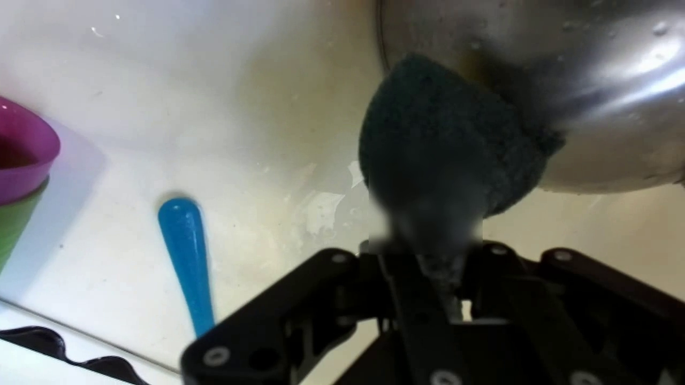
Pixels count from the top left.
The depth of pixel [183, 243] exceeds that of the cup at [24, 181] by 72 mm.
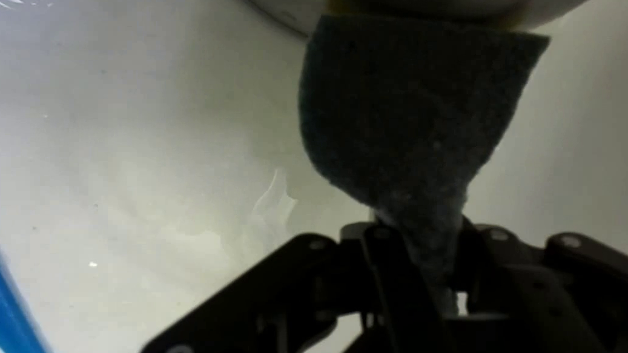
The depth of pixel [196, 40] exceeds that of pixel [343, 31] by 60 mm.
